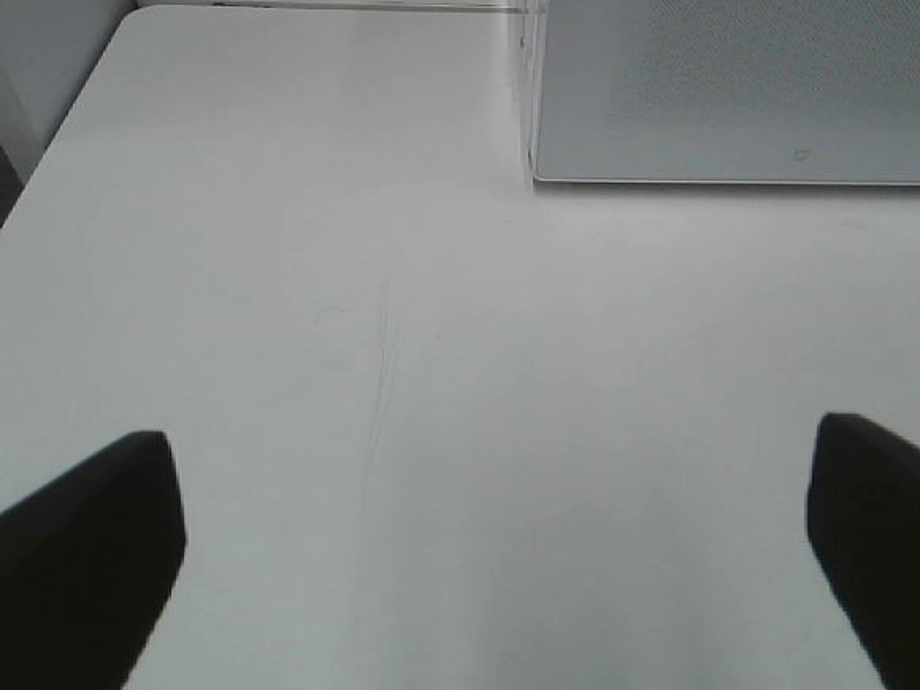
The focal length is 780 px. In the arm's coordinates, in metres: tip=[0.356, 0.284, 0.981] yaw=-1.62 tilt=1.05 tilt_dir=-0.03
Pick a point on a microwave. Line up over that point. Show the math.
Microwave: at (776, 70)
Going straight down, the gripper lands: below the picture
Gap right in the picture ≈ 0.160 m
Gap up in the picture ≈ 0.339 m
Picture right, in the arm's axes = (cos(yaw), sin(yaw)) = (cos(-1.62), sin(-1.62)) = (-0.049, -0.999)
Picture up, in the arm's axes = (-sin(yaw), cos(yaw)) = (0.999, -0.049)
Move = gap right × picture right + gap up × picture up = 0.160 × (-0.049, -0.999) + 0.339 × (0.999, -0.049) = (0.331, -0.176) m
Goal = tip + move = (0.356, 0.284) + (0.331, -0.176) = (0.687, 0.108) m
Length of the move = √(0.331² + (-0.176)²) = 0.375 m
Lined up to begin with (within 0.02 m)? 0.375 ≥ 0.02, so no
